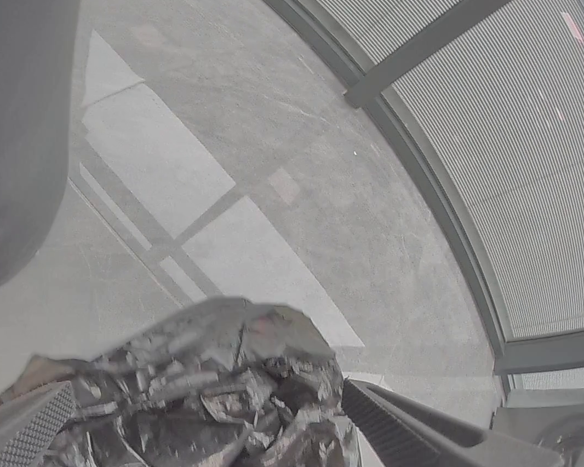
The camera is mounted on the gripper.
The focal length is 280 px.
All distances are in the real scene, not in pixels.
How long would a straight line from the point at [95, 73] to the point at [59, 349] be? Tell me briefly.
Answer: Straight line: 45.8cm.
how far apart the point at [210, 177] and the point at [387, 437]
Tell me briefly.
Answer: Roughly 45.9cm.
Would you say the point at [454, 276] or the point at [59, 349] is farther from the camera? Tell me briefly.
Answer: My answer is the point at [454, 276].
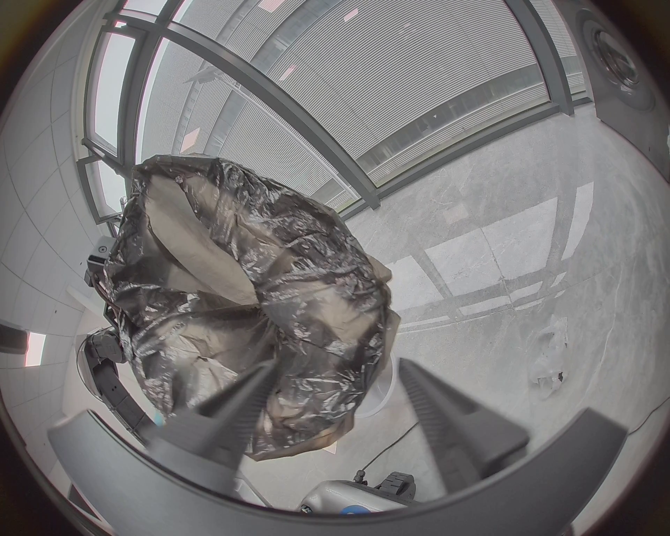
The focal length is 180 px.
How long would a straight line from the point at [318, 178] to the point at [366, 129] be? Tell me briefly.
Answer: Straight line: 46.4cm.
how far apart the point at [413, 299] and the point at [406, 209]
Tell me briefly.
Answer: Roughly 54.2cm.
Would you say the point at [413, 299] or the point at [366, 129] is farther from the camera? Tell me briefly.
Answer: My answer is the point at [366, 129].
